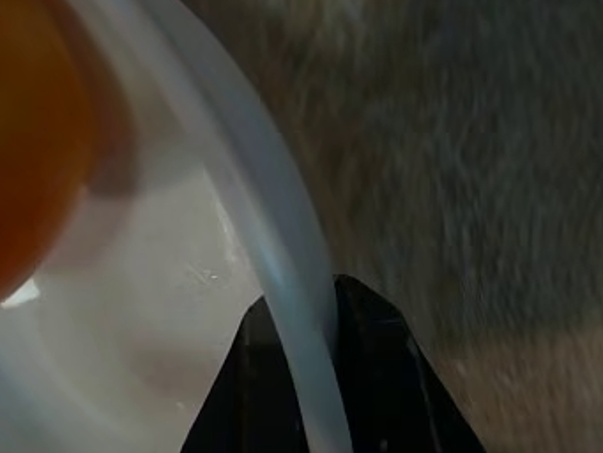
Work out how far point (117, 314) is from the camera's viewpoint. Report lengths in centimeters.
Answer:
14.5 centimeters
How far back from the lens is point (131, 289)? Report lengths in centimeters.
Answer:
14.0 centimeters
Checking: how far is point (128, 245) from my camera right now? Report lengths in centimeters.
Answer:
13.5 centimeters
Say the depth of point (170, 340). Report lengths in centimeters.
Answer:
14.3 centimeters
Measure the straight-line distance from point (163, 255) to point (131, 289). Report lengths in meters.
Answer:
0.011 meters
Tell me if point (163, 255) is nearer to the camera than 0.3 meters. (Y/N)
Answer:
Y
